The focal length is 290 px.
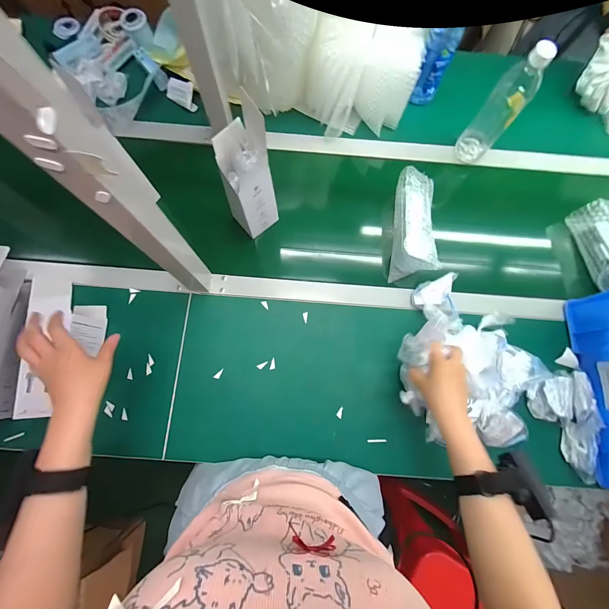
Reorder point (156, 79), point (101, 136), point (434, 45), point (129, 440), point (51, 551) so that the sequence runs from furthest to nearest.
1. point (156, 79)
2. point (434, 45)
3. point (129, 440)
4. point (101, 136)
5. point (51, 551)

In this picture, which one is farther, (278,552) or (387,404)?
(387,404)

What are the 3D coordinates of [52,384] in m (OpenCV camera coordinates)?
(-0.303, 0.096, 0.354)

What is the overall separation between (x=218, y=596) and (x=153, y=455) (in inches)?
14.96

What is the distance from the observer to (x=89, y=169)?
235 mm

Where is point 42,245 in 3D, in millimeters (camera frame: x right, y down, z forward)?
(-710, -161, 800)

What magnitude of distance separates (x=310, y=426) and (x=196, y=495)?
0.718 ft

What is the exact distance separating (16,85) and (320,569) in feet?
1.199

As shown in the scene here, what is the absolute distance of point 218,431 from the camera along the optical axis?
21.32 inches

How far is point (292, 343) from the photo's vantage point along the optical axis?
58.9 cm

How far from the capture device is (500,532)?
1.054ft

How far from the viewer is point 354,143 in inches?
26.03

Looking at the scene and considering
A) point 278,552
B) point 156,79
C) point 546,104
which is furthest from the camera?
point 546,104

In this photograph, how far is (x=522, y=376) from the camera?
528 millimetres

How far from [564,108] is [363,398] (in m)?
0.876

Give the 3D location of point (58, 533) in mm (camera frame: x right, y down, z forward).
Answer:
(-243, 226, 291)

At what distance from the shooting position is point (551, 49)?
45.1 centimetres

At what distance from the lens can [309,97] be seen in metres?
0.638

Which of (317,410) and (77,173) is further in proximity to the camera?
(317,410)

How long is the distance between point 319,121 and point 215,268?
430 millimetres

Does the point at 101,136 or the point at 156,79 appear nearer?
the point at 101,136

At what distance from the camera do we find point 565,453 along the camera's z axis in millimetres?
519

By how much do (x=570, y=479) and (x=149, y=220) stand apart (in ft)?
2.960
